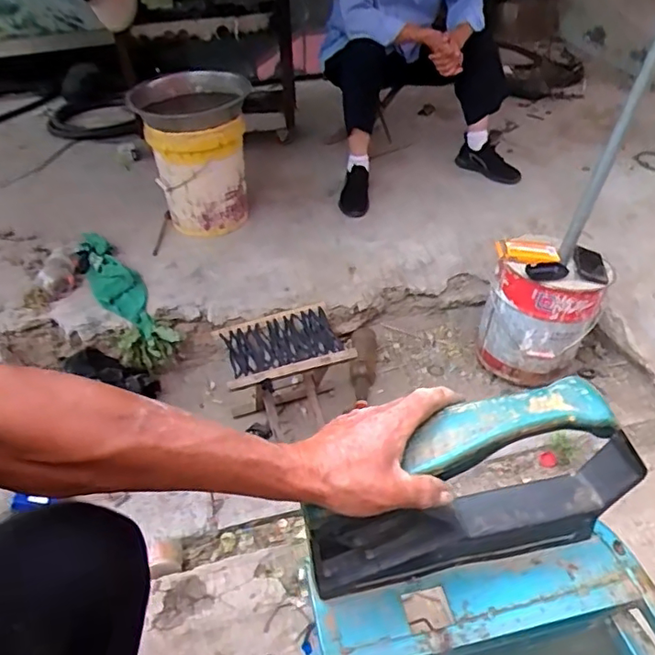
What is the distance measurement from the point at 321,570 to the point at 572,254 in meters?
1.191

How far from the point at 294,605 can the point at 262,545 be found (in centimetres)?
18.1

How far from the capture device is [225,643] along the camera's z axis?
109.5cm

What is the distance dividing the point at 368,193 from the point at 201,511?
4.340ft

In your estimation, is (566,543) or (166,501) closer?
(566,543)

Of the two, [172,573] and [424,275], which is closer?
[172,573]

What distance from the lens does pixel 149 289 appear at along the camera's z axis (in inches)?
68.18

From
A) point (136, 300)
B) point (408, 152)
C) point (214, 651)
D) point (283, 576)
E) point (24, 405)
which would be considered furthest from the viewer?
point (408, 152)

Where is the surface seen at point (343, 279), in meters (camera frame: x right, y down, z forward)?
(0.052, -0.155, 1.797)

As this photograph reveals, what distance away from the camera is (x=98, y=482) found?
1.272ft

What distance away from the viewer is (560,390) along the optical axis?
483mm

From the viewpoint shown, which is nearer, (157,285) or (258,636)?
(258,636)

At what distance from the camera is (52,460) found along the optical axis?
1.197ft

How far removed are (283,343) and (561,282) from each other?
0.719 m

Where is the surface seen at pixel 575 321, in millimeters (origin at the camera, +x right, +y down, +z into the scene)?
(642, -15, 1449)

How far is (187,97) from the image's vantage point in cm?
183.5

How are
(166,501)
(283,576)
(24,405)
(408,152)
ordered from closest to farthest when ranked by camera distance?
(24,405) → (283,576) → (166,501) → (408,152)

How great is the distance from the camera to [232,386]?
1.250m

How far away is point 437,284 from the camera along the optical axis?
6.053 feet

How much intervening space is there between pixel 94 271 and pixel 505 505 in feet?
5.079

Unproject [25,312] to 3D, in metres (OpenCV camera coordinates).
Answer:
(-0.896, -0.045, 1.659)

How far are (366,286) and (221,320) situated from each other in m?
0.466

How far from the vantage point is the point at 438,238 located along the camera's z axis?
6.175 ft
